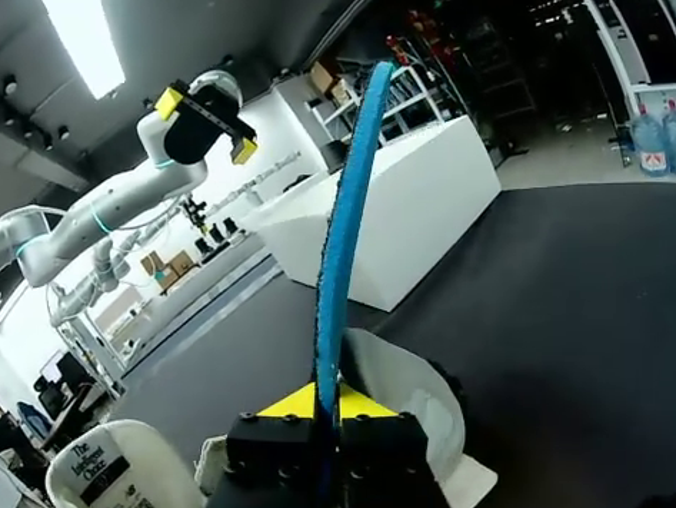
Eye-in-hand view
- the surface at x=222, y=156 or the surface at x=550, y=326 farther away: The surface at x=222, y=156.
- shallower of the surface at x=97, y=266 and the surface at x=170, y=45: The surface at x=97, y=266.
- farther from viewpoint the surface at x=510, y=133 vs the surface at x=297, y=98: The surface at x=297, y=98.
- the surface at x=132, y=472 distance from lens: 0.1 m.
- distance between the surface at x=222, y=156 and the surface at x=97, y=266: 3.6 m.
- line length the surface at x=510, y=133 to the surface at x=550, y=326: 3.9 m.
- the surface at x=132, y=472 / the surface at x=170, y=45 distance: 4.3 m.
